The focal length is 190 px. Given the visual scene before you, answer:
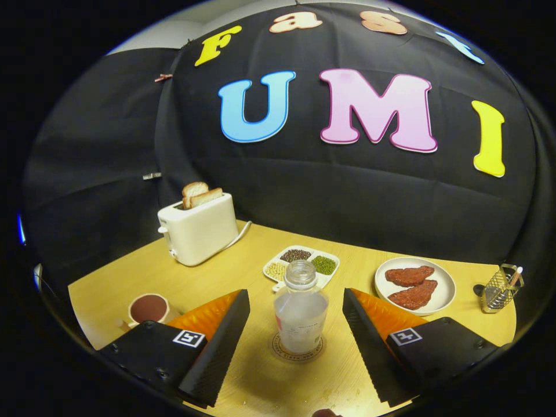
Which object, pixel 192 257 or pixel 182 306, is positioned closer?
pixel 182 306

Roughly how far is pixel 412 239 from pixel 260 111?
71.3 cm

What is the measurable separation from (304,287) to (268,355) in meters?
0.191

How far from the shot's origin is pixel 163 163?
958mm

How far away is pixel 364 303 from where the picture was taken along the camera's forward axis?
0.107 meters

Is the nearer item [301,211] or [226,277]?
[226,277]

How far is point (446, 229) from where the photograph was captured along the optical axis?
419 millimetres

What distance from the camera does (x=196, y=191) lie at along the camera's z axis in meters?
0.516

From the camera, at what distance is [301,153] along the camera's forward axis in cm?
57.5

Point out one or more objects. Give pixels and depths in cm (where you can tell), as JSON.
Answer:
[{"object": "white toaster", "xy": [199, 231], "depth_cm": 45.4}, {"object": "bottle", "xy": [301, 313], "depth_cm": 15.1}, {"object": "counter", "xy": [260, 383]}, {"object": "round coaster", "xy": [299, 358], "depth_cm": 19.4}, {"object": "wire holder", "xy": [500, 288]}, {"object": "cup", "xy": [148, 309]}]

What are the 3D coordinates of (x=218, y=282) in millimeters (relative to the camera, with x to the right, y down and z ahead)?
(-143, 194, 396)

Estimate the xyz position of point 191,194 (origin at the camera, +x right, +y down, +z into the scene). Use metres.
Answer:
(-0.247, -0.047, 0.503)

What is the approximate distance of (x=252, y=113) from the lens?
1.983 feet

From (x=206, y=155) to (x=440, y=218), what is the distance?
0.949 m

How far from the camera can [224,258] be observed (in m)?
0.501

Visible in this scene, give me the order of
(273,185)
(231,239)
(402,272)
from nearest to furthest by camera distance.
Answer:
1. (402,272)
2. (231,239)
3. (273,185)

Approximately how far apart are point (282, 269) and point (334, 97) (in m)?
0.573

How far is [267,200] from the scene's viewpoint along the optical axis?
696mm
